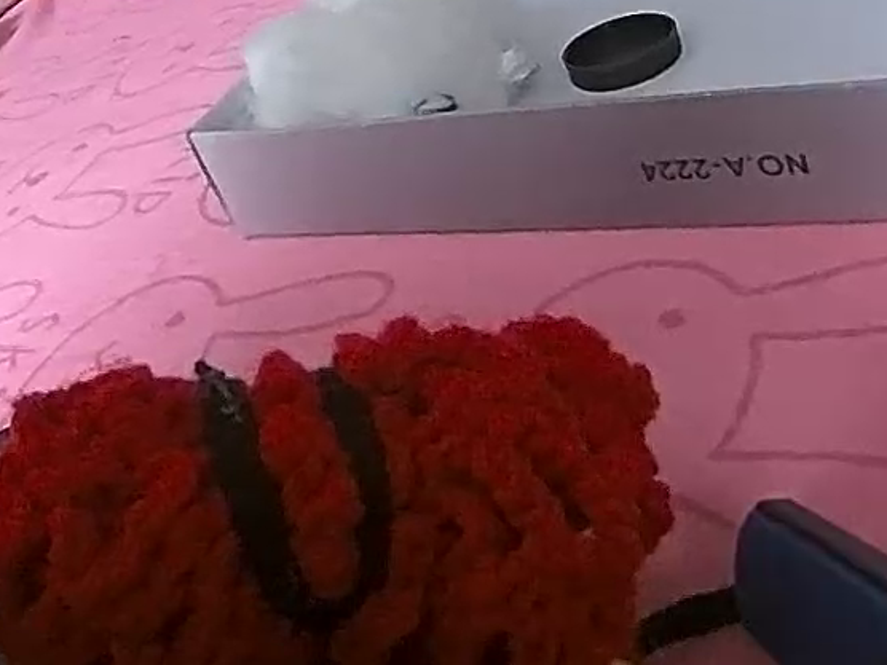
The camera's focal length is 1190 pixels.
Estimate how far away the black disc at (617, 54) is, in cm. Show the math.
Actual size ≈ 3.4 cm
Edge pixels: (565, 69), (680, 37)
Size in pixels = sqrt((680 - 565)^2 + (69 - 37)^2) = 119 px
Depth = focal length * actual size / size in pixels = 1190 * 3.4 / 119 = 34.0 cm
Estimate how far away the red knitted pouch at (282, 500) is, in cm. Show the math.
Actual size ≈ 7.2 cm
Edge pixels: (7, 427), (641, 597)
Size in pixels = sqrt((641 - 7)^2 + (597 - 427)^2) = 656 px
Depth = focal length * actual size / size in pixels = 1190 * 7.2 / 656 = 13.1 cm
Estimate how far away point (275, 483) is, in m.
0.12
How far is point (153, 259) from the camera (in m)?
0.36
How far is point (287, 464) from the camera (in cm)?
12.1
